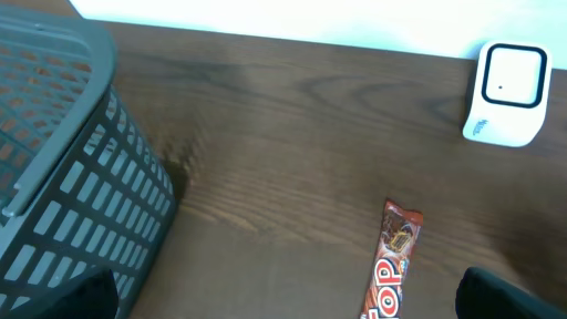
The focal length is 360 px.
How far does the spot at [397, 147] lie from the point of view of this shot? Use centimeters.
52.8cm.
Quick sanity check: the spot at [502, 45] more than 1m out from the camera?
No.
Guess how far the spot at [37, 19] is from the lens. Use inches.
12.9in.
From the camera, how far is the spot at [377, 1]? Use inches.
21.3in.
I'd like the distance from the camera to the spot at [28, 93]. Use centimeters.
44.9cm.
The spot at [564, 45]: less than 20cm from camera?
No.
